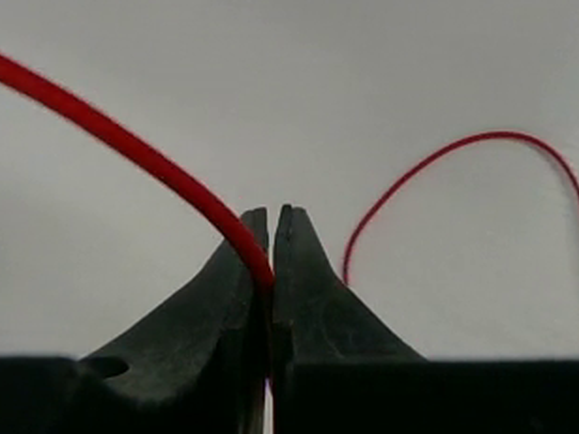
In three-dimensional space, how far apart are the surface at <219, 192> and the surface at <469, 139>?
(A) 0.068 meters
(B) 0.133 meters
=> B
Report the depth value at the surface at <469, 139>.
(A) 0.360 meters
(B) 0.116 meters
(C) 0.246 meters
(D) 0.169 meters
=> A
how far between the surface at <329, 211> and the surface at <453, 0>
(A) 0.058 meters
(B) 0.278 meters
(C) 0.609 meters
(D) 0.127 meters
=> D
i need the depth for the surface at <219, 192>
(A) 0.864 meters
(B) 0.183 meters
(C) 0.397 meters
=> C
Estimate how far from the lens the surface at <76, 185> is.
(A) 0.092 meters
(B) 0.198 meters
(C) 0.917 meters
(D) 0.426 meters
=> D
